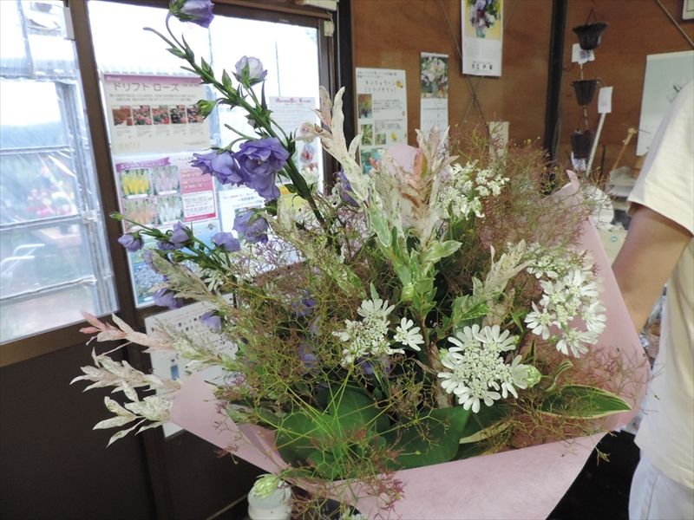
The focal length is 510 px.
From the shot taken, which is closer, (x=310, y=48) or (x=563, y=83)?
(x=310, y=48)

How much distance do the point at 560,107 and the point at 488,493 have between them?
2.99 meters

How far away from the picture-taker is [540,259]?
477 mm

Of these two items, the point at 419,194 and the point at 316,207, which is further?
the point at 316,207

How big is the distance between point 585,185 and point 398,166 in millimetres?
265

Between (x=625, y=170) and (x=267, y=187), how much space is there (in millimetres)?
2596

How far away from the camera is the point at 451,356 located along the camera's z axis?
16.6 inches

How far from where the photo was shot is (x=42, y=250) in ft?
5.20

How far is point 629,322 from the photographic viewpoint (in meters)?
0.53

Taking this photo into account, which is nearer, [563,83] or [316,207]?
[316,207]

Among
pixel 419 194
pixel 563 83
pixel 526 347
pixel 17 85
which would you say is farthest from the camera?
pixel 563 83

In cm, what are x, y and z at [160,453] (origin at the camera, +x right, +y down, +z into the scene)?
(-64, 67, 175)

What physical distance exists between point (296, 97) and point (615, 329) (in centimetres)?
169

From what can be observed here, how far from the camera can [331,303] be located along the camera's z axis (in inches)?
18.5

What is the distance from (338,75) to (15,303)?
54.7 inches

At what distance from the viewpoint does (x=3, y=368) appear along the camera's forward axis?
4.61ft

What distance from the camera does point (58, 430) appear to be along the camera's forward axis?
1.54 metres

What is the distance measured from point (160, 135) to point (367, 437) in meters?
1.44

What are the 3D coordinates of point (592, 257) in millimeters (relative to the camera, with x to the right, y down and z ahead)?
(254, -2, 525)

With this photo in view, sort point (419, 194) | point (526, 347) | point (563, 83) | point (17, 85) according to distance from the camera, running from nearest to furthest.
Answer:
point (419, 194) → point (526, 347) → point (17, 85) → point (563, 83)

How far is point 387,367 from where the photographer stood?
0.45 metres

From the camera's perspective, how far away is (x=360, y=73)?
2035 millimetres

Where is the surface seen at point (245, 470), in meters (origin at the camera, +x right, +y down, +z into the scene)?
(-0.40, 0.84, 2.03)
